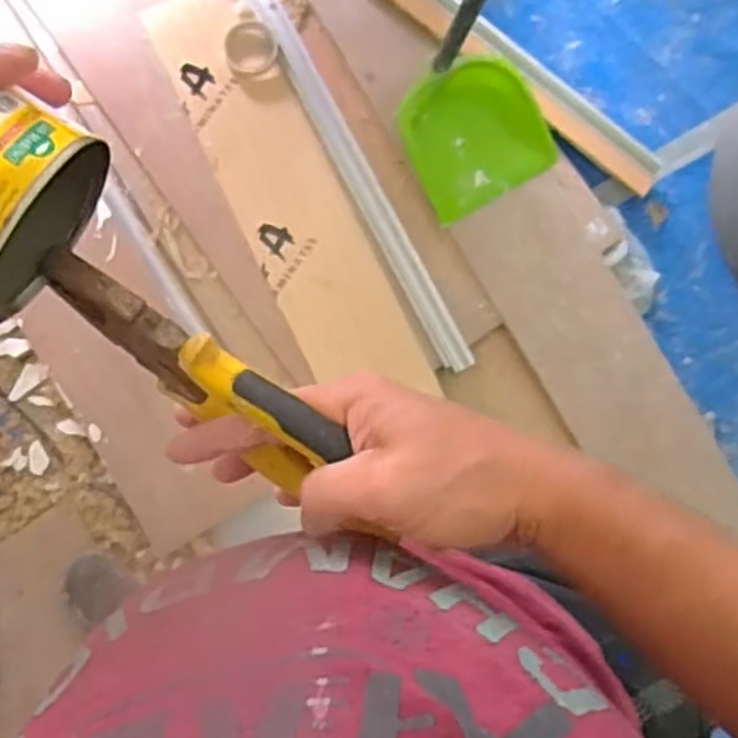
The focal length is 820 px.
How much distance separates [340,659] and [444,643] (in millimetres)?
43

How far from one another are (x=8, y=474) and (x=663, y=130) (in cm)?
122.0

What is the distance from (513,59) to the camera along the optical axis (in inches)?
53.21

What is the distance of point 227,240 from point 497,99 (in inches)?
18.87

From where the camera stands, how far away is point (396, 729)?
9.90 inches

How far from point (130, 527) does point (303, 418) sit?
1021 millimetres

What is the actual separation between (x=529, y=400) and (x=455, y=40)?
0.548m

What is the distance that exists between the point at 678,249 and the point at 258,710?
1321 mm

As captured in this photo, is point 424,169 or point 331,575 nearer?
point 331,575

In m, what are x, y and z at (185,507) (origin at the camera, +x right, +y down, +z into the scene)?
(-0.278, 0.211, 1.217)

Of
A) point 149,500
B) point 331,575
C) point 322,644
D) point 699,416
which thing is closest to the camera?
point 322,644

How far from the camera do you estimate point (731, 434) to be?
4.520 ft

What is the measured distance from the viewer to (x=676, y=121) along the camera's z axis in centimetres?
143.0

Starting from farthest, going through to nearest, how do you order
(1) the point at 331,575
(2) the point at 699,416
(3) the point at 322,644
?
1. (2) the point at 699,416
2. (1) the point at 331,575
3. (3) the point at 322,644

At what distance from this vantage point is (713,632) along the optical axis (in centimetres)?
32.2

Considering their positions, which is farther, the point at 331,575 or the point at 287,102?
the point at 287,102

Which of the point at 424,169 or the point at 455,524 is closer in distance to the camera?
the point at 455,524

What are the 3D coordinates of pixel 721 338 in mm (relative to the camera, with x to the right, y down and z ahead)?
(592, -49, 1419)

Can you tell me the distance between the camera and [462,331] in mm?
1298

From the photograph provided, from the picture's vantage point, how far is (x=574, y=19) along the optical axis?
1.441 metres

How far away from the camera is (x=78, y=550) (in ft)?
4.096

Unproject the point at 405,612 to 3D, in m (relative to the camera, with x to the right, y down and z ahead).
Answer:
(0.013, 0.093, 0.309)

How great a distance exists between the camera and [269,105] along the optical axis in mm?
1320
